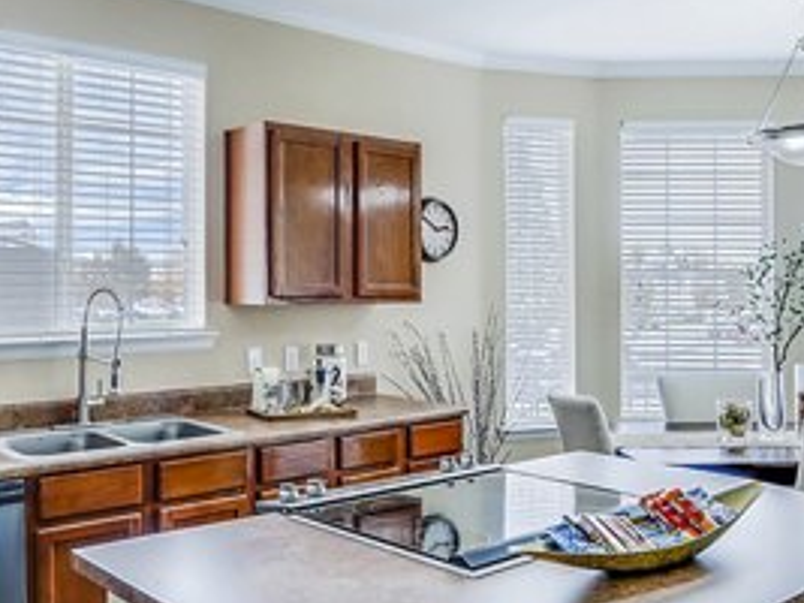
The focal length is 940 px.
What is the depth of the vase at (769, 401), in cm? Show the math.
Edge pixels: (771, 365), (771, 430)
True size: about 29.5 cm
Size in the image = 430 - 365 = 65 px
Depth = focal length * true size / size in the image = 940 * 29.5 / 65 = 426.6 cm
